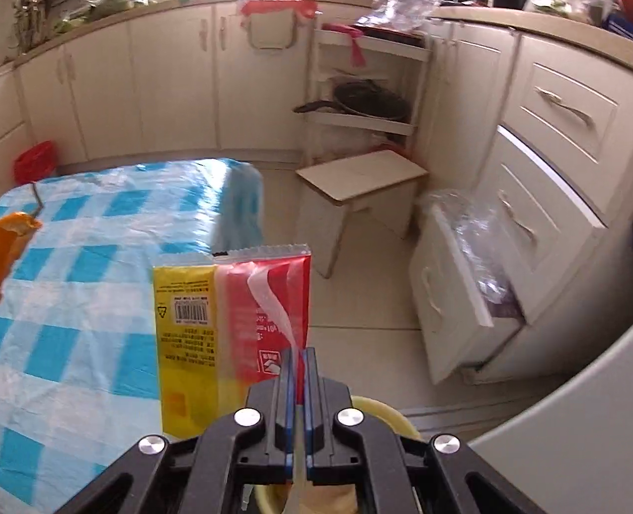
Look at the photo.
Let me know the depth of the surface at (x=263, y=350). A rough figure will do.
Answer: 12 centimeters
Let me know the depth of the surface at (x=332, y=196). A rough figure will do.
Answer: 69 centimeters
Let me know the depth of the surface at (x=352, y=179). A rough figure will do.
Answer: 76 centimeters
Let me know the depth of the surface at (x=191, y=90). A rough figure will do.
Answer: 103 centimeters
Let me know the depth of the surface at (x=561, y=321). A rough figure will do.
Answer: 39 centimeters
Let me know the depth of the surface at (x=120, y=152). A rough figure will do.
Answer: 119 centimeters
